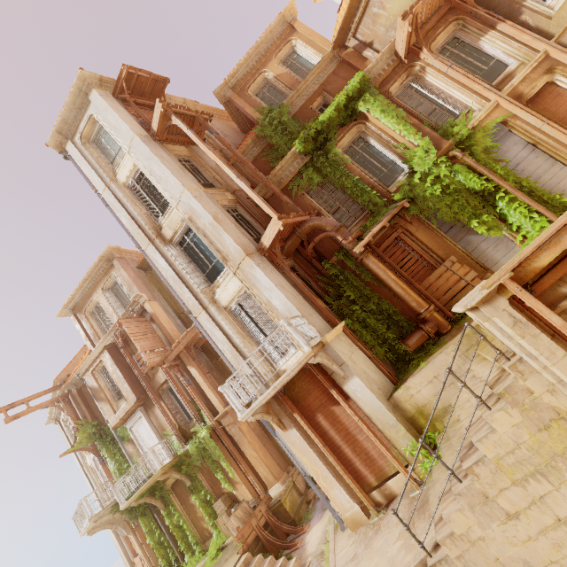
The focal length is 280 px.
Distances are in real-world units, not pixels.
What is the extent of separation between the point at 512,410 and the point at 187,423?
50.7 ft

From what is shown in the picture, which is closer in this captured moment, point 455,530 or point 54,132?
point 455,530

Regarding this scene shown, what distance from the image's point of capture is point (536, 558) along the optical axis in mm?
4910

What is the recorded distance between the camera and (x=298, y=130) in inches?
584

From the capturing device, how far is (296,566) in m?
9.20

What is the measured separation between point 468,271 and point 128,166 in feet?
47.6

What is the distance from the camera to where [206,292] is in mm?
10938

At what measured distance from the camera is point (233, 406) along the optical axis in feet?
28.5

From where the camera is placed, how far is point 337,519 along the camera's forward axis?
8.79m

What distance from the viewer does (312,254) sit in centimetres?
1116

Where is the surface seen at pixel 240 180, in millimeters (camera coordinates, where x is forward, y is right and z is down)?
(10469, -1587, -3811)

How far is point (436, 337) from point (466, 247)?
3.59 metres

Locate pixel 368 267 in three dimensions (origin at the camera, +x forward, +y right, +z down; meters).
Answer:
(10.12, 3.02, -0.59)

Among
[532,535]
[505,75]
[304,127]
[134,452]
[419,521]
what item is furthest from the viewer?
[134,452]

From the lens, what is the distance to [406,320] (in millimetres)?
9852

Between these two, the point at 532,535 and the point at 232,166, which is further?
the point at 232,166

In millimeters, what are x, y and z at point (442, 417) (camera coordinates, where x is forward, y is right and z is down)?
(7582, 4253, 3590)

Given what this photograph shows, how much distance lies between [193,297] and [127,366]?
9.76 metres

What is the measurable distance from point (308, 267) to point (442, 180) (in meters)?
5.81

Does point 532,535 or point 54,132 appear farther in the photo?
point 54,132

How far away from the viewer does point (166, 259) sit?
11578 millimetres

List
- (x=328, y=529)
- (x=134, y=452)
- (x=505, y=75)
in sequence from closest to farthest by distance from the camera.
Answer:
(x=328, y=529) < (x=505, y=75) < (x=134, y=452)

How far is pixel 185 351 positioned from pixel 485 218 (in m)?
15.0
